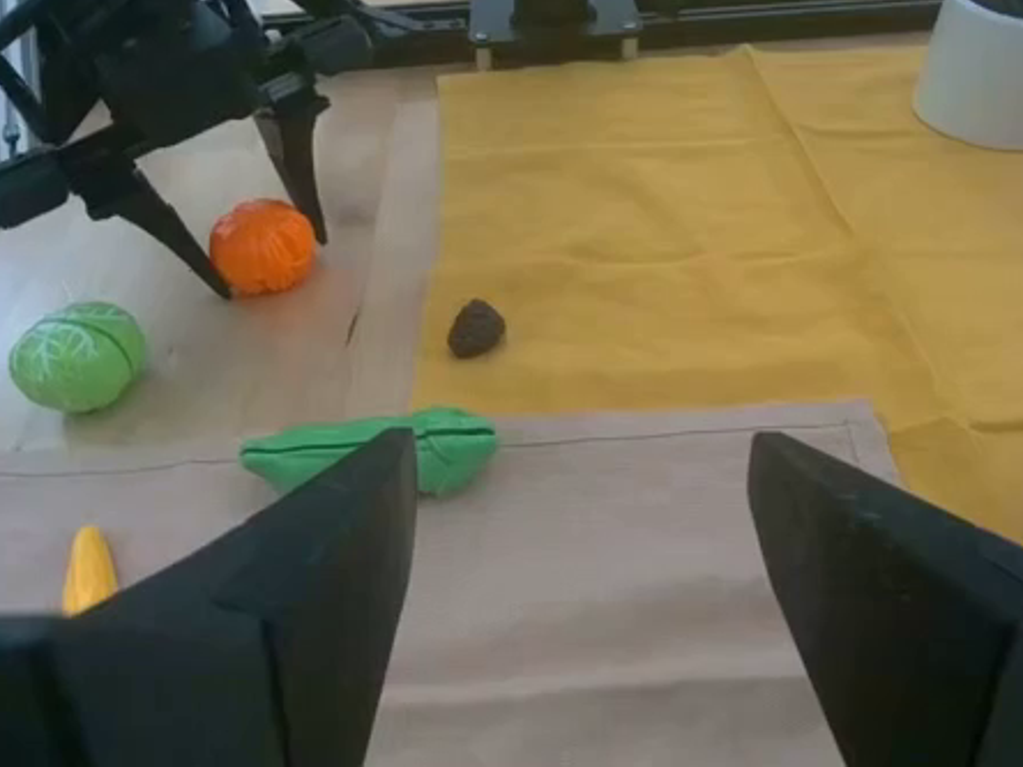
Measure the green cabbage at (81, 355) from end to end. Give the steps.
Real size ≈ 5.2 cm
Opposite edges: (35, 402), (126, 311)
Size in the image = √((126 − 35)² + (402 − 311)²) = 129 px
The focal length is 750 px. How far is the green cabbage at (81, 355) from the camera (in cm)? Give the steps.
Distance from the camera = focal length × real size ÷ size in the image = 750 × 5.2 ÷ 129 = 30.2 cm
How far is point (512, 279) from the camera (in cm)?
38.1
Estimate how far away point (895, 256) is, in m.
0.377
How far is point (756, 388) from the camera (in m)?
0.322
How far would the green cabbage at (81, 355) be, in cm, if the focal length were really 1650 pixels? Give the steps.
Distance from the camera = focal length × real size ÷ size in the image = 1650 × 5.2 ÷ 129 = 66.5 cm
